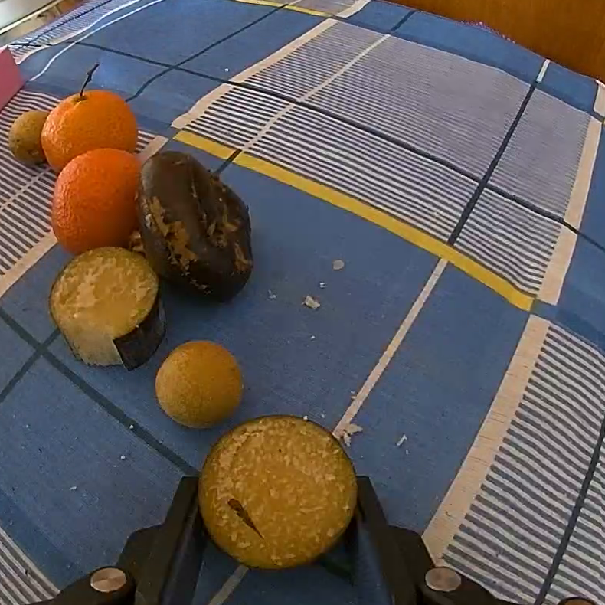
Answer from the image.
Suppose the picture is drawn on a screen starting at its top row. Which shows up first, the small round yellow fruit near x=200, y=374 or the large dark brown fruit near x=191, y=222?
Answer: the large dark brown fruit
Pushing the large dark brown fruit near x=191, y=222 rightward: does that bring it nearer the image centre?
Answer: yes
